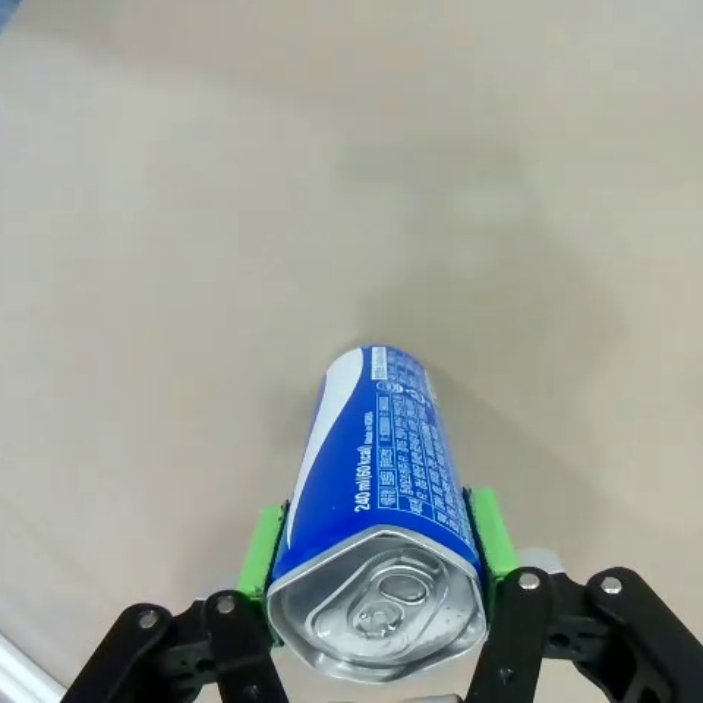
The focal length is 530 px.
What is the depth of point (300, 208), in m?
0.232
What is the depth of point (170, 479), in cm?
26.4
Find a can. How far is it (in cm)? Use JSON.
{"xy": [377, 571], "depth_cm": 10.3}
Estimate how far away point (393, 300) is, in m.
0.236
